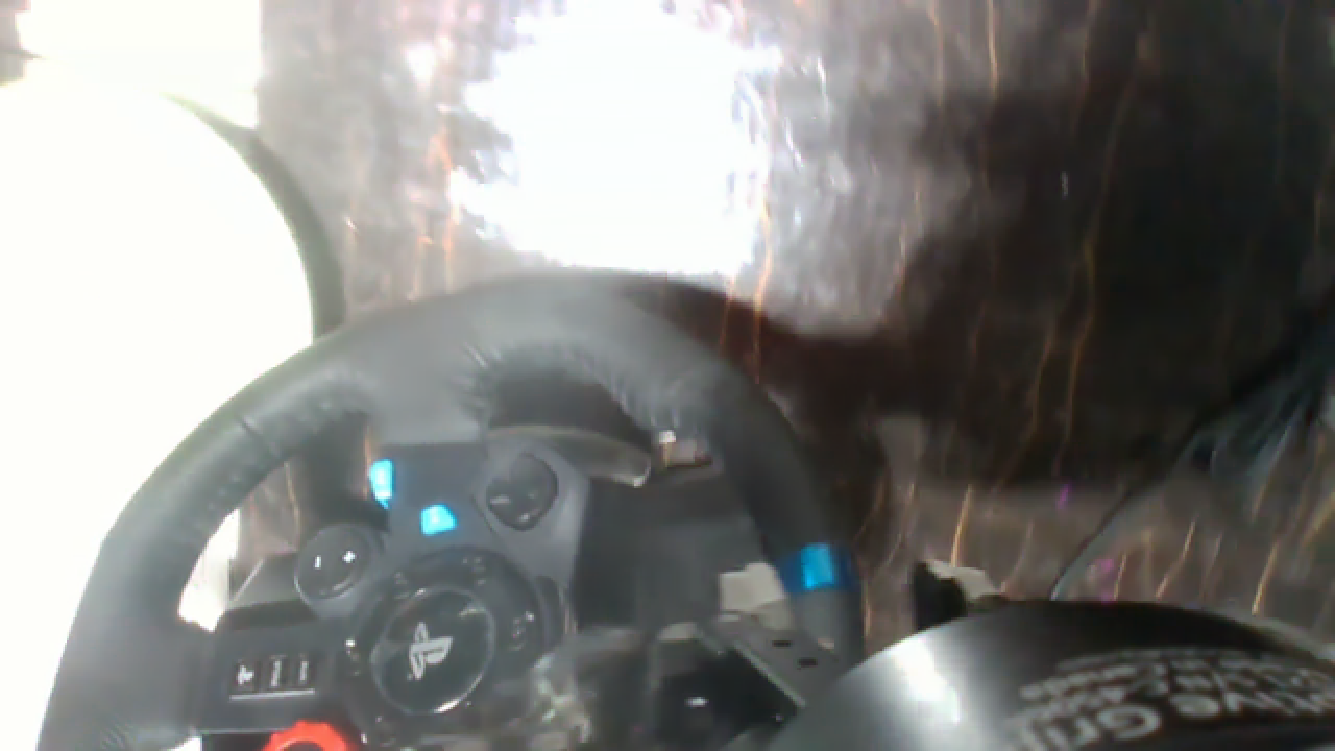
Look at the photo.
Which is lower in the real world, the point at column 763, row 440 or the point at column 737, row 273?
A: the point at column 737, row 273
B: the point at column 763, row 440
A: the point at column 737, row 273

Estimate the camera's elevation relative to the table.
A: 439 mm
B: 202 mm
A: 439 mm

